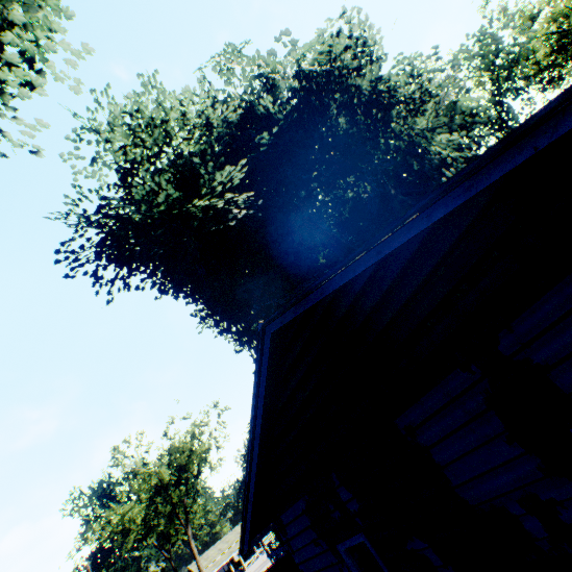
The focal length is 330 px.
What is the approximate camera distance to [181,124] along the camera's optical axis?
1485 centimetres

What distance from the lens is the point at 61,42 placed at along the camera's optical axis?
8.14m

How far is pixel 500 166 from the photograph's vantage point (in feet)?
8.11

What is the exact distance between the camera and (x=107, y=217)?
15.2 m

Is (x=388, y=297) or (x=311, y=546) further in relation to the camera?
(x=311, y=546)

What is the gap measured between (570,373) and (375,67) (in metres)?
16.9

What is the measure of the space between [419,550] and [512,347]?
3453mm

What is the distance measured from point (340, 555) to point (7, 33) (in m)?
11.3

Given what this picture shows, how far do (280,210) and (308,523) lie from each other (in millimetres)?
14414

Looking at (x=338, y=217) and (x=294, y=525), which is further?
(x=338, y=217)

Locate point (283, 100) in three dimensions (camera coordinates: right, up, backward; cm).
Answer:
(-15, 1233, -2150)

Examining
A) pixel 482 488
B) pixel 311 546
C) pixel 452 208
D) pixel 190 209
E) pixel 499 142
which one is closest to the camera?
pixel 499 142

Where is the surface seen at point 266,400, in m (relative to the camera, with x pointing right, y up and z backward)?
(-0.36, -2.02, -6.05)

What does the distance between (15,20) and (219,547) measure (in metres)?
83.7

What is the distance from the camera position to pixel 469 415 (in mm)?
3734

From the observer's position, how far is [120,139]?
1501 cm

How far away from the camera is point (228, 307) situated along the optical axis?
75.4 ft

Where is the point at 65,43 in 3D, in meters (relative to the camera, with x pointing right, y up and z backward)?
(-5.65, 6.22, -8.17)

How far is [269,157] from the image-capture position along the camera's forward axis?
53.3ft

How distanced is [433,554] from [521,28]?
1007 inches

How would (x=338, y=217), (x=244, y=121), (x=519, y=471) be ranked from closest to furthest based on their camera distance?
(x=519, y=471)
(x=244, y=121)
(x=338, y=217)

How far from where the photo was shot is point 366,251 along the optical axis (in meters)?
3.46
